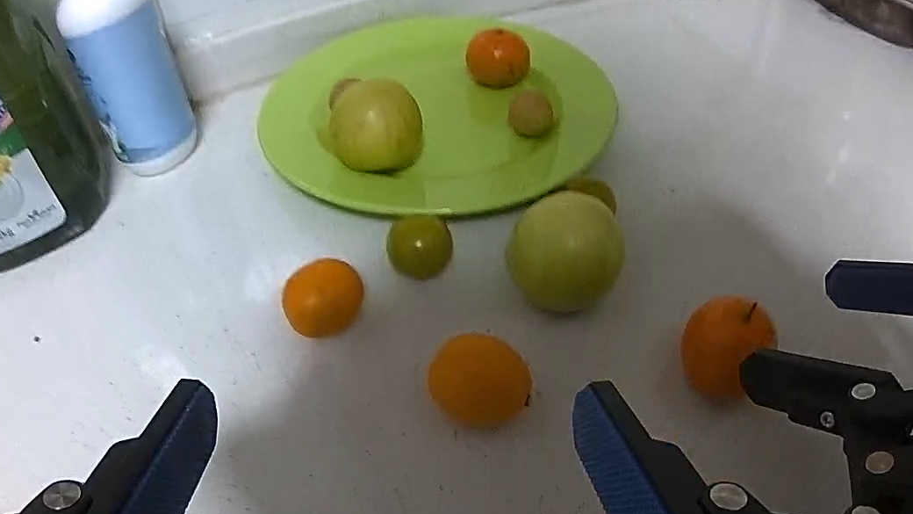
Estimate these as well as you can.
Which side of the white pump bottle at [124, 68] is the green apple not on, left or right?
=> Left
If a push sent the white pump bottle at [124, 68] sliding toward the green apple, which direction would it head from the camera's viewpoint, left or right?
=> Right
